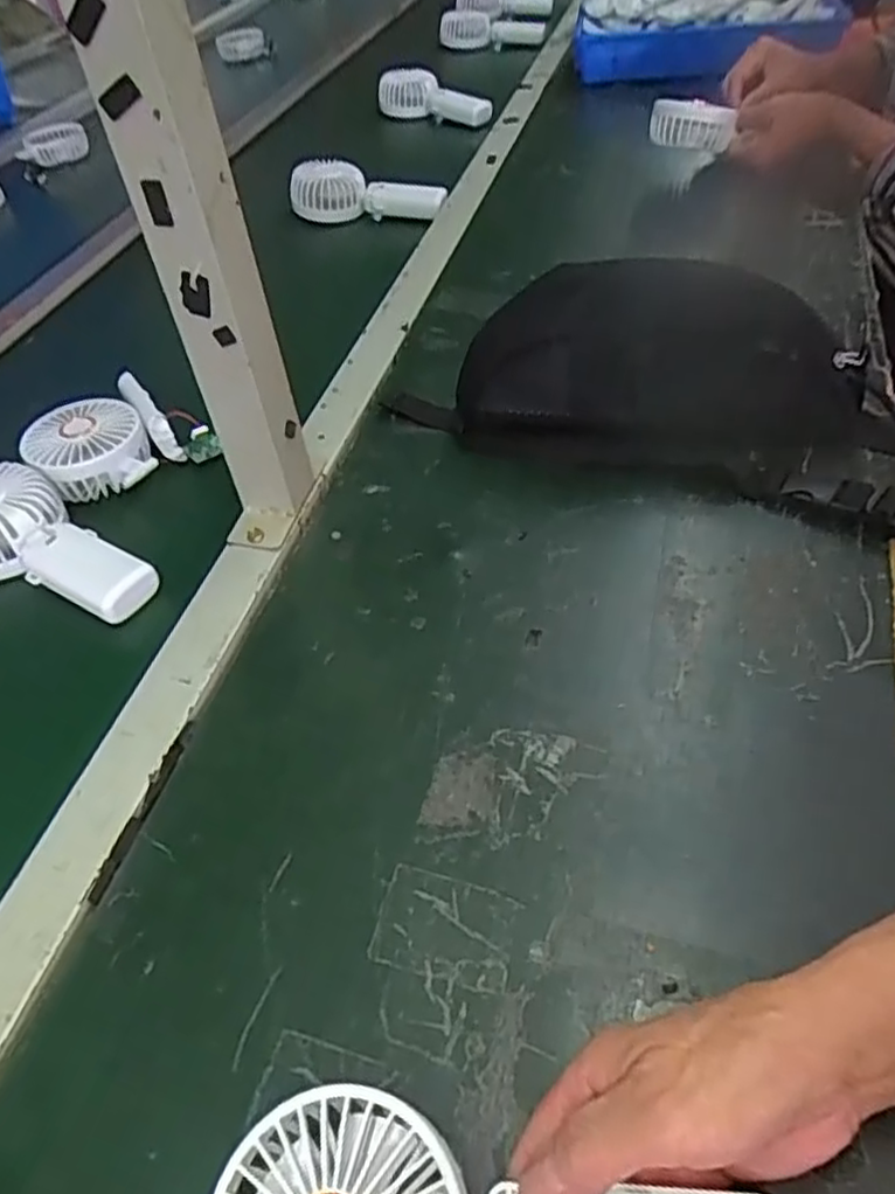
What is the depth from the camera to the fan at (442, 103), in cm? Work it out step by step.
Edge pixels: (377, 90), (492, 104)
Physical size across the view ≈ 17.1 cm
Size in pixels = √((492 − 377)² + (104 − 90)²) = 116 px
Focal length ≈ 780 px
Distance from the camera = focal length × physical size ÷ size in pixels = 780 × 17.1 ÷ 116 = 115.0 cm
